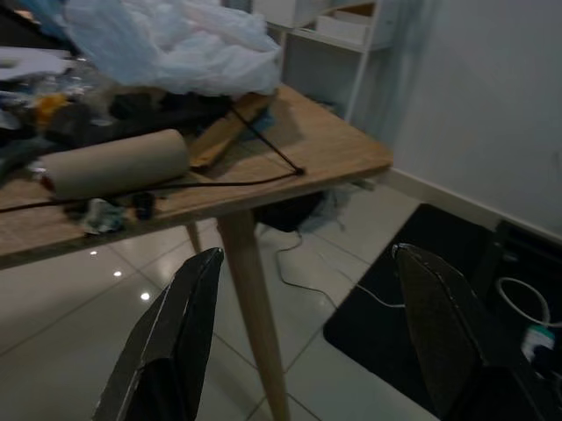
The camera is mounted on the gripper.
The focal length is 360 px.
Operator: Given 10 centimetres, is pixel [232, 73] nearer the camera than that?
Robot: nope
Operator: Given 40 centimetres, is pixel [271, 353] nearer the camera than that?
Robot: nope
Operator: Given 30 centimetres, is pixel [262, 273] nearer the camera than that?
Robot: nope
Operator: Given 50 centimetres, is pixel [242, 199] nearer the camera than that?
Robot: yep
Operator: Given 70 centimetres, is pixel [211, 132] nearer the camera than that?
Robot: yep
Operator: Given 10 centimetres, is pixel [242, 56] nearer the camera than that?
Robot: nope
